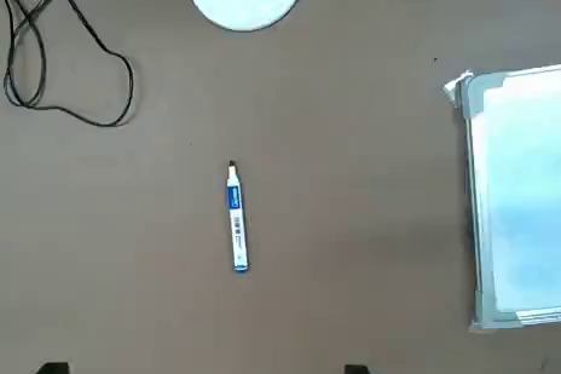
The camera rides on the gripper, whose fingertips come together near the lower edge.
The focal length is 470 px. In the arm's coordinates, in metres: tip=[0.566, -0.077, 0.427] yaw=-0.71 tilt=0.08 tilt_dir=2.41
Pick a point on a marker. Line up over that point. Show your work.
Marker: pixel (235, 220)
Spot straight below the gripper: (259, 217)
Gap right in the picture ≈ -0.029 m
Gap up in the picture ≈ -0.003 m
Picture right, in the arm's axes = (cos(yaw), sin(yaw)) = (cos(-0.71), sin(-0.71)) = (0.758, -0.652)
Picture up, in the arm's axes = (-sin(yaw), cos(yaw)) = (0.652, 0.758)
Move = gap right × picture right + gap up × picture up = -0.029 × (0.758, -0.652) + (-0.003) × (0.652, 0.758) = (-0.024, 0.017) m
Target = tip + move = (0.566, -0.077) + (-0.024, 0.017) = (0.542, -0.060) m
Distance to move = √((-0.024)² + 0.017²) = 0.029 m
Already lined up (within 0.02 m)? 0.029 ≥ 0.02, so no
